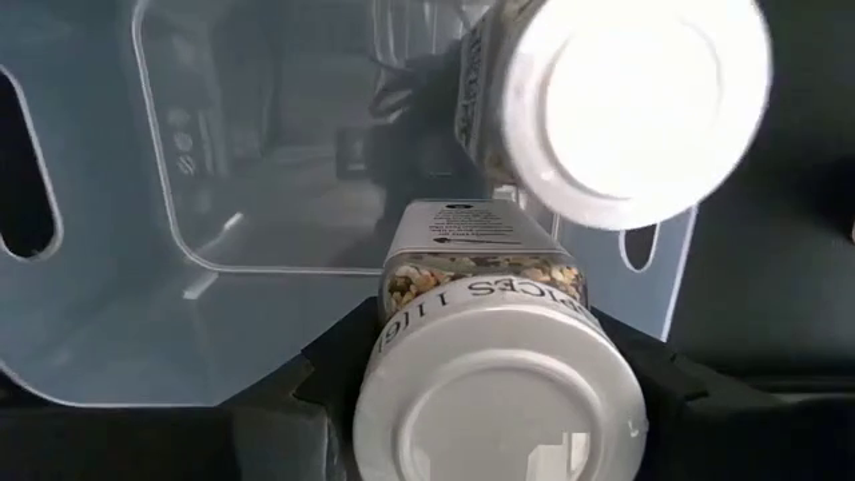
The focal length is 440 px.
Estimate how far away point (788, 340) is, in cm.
24.2
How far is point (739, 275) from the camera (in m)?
0.228
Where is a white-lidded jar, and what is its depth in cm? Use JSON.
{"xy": [502, 401], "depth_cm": 6.7}
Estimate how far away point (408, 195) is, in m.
0.204
